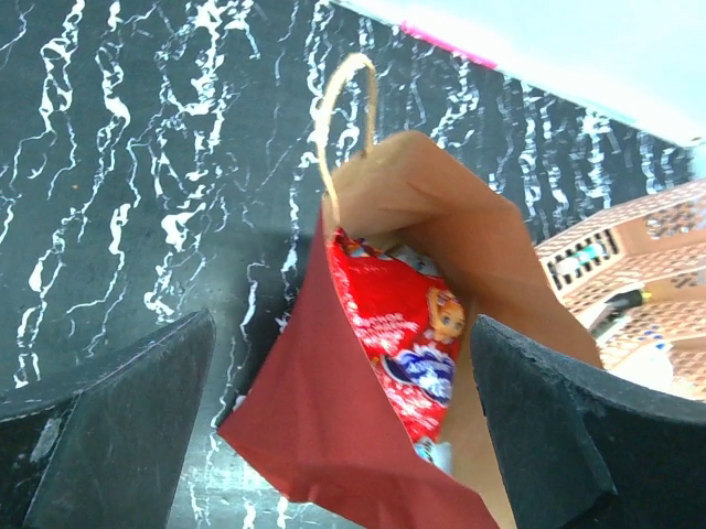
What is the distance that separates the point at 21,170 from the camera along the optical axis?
1.319 feet

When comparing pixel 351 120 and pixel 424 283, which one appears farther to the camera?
pixel 351 120

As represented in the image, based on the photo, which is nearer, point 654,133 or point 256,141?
point 256,141

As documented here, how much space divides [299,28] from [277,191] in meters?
0.219

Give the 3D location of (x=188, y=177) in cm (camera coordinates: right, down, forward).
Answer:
(-16.6, -9.5, 45.7)

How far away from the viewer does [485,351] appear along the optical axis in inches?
5.18

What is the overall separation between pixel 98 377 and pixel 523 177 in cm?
64.7

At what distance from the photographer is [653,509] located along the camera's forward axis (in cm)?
6.3

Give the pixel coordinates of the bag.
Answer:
(320, 441)

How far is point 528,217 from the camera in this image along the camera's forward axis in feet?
2.047

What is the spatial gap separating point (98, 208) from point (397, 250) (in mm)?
298

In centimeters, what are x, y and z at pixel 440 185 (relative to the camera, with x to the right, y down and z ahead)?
(7.0, -6.0, 31.6)

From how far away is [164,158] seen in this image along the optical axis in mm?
452

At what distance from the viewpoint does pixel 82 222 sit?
414 mm

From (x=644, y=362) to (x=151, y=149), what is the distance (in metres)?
0.686

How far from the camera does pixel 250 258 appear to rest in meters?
0.468

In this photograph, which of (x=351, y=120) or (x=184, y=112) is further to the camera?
(x=351, y=120)

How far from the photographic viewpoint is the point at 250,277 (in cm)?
46.5
